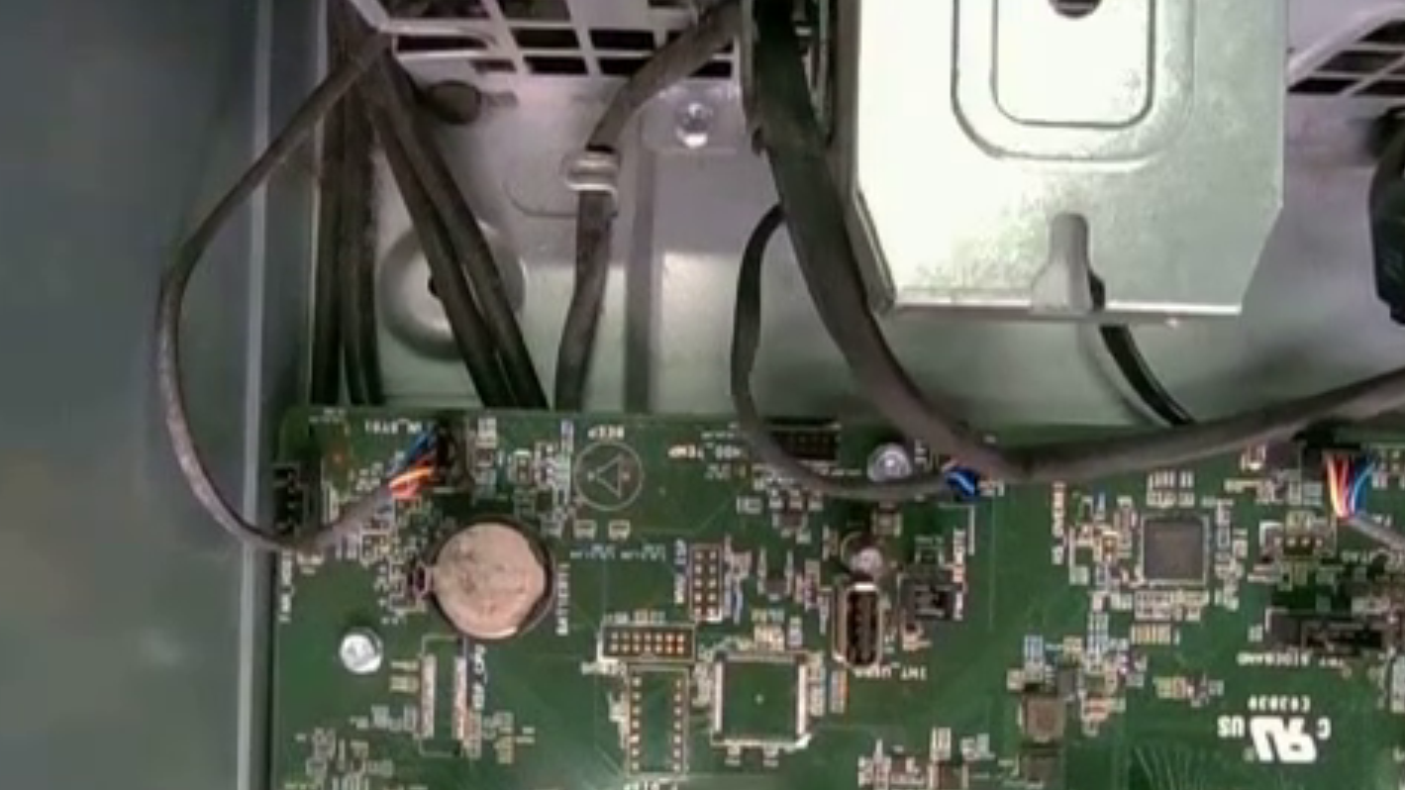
If they were exactly equal in size, which would fill less of the frame: the grey metal bracket or the coin battery at pixel (491, 583)?
(A) the coin battery (B) the grey metal bracket

(A) the coin battery

To separate the coin battery at pixel (491, 583) from the grey metal bracket by inserting the gripper between them, on which side of the coin battery at pixel (491, 583) does it enter in the image, right or left?
(A) right (B) left

(A) right

Suppose the arm on whichever side of the frame is closer handles the grey metal bracket. Is that the right-side arm?
(A) yes (B) no

(A) yes

Which would a lidar pulse from the camera bounce back from later: the coin battery at pixel (491, 583) or the grey metal bracket?
(A) the coin battery (B) the grey metal bracket

(A) the coin battery

To centre the coin battery at pixel (491, 583) in the shot, which way should the camera pan, left or right?
(A) right (B) left

(B) left

